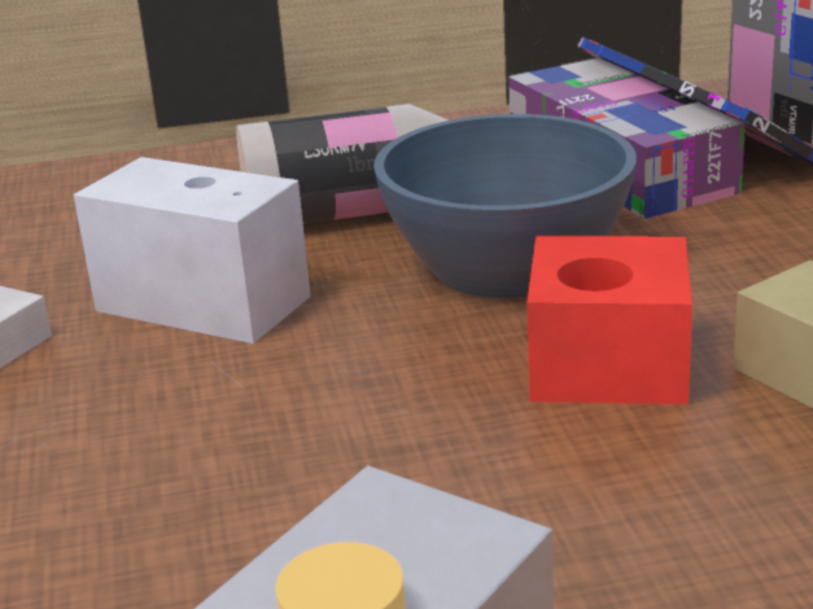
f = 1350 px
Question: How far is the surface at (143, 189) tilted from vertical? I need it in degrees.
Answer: 90

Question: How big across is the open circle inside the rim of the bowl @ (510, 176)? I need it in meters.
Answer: 0.11

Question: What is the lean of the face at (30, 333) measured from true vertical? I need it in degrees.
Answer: 0

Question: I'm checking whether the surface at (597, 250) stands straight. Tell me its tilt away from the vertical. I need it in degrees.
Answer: 90

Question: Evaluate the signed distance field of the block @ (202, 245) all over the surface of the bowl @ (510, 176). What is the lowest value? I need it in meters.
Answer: 0.04

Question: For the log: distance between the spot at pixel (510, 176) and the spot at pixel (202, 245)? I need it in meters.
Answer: 0.17

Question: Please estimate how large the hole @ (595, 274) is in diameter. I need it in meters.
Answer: 0.03

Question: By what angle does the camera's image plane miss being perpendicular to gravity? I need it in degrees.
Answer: 63

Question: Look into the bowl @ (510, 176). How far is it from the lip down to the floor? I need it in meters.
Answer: 0.05

